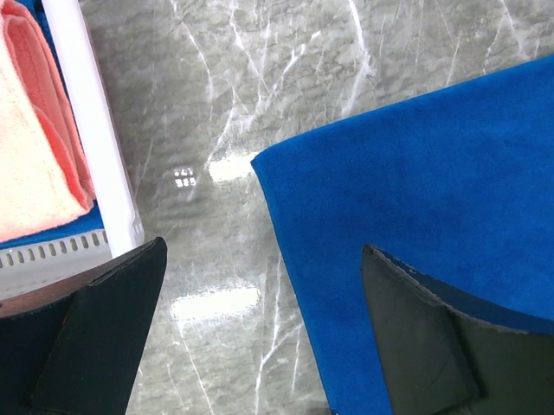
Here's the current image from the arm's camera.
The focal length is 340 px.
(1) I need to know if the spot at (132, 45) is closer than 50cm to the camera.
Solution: yes
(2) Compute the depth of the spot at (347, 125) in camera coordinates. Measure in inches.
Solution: 10.4in
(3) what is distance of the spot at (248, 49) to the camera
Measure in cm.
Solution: 26.4cm
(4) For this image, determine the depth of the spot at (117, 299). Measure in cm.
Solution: 10.5cm
